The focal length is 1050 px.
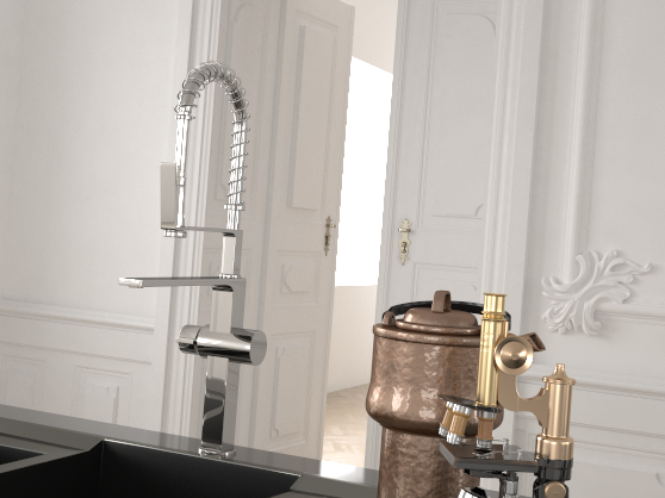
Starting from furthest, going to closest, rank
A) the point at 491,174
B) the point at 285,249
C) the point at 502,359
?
the point at 285,249, the point at 491,174, the point at 502,359

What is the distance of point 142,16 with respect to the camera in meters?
4.55

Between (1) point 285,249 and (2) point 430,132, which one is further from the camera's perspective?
(1) point 285,249

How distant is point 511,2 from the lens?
384 cm

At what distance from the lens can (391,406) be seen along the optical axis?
4.19 feet

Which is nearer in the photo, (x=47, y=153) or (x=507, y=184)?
(x=507, y=184)

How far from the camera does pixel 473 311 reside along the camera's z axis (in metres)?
1.42

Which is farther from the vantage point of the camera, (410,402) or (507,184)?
(507,184)

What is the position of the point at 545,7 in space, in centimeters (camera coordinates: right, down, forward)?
(77, -87, 378)

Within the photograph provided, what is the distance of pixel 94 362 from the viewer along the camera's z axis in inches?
182

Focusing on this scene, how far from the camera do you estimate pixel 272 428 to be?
507cm

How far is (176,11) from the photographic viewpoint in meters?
4.48

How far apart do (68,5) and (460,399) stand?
13.2ft

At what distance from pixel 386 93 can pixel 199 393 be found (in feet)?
17.1

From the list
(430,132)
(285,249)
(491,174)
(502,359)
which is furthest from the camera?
(285,249)

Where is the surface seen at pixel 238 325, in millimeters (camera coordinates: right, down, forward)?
(-141, 116, 1599)

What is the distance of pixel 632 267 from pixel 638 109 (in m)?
0.55

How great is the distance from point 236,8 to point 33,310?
5.29 feet

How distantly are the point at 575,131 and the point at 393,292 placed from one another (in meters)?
1.24

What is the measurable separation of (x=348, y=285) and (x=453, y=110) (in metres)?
3.95

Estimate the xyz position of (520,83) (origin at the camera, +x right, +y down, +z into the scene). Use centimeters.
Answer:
(68, -60, 378)

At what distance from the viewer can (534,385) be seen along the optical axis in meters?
3.77

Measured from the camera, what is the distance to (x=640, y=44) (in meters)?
3.65
